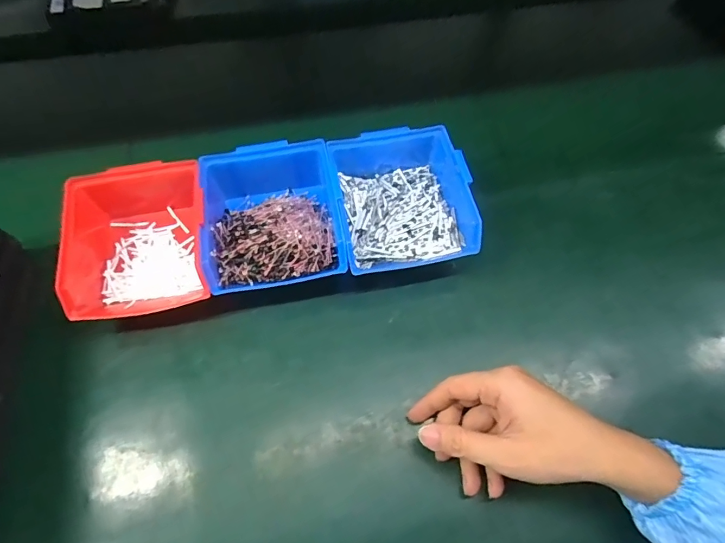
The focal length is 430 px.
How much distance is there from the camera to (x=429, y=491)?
342 mm

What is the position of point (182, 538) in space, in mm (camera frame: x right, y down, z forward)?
(-135, 201, 324)

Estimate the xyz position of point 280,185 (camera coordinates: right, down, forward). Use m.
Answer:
(-0.087, -0.091, 0.457)

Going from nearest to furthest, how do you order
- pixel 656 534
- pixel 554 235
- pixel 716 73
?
pixel 656 534
pixel 554 235
pixel 716 73

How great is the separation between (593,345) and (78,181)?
19.83 inches

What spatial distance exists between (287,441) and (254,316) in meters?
0.116

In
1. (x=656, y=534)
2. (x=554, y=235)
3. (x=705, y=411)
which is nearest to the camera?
(x=656, y=534)

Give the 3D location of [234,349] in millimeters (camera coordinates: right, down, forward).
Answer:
(-116, 70, 390)

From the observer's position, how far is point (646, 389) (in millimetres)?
381

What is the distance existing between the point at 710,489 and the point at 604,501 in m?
0.073

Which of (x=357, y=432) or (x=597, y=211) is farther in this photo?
(x=597, y=211)

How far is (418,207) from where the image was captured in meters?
0.432

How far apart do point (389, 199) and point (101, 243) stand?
292 millimetres

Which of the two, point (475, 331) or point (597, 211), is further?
point (597, 211)

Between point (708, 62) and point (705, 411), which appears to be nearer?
point (705, 411)

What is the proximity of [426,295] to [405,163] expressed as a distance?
0.164 metres

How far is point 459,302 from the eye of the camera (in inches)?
16.44

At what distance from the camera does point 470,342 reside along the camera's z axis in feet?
1.303

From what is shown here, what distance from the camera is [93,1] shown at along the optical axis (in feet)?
1.953

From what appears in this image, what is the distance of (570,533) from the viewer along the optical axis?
32.7cm

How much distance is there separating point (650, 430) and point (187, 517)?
1.246ft

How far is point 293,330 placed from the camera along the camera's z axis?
394 mm

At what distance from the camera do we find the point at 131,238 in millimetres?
431
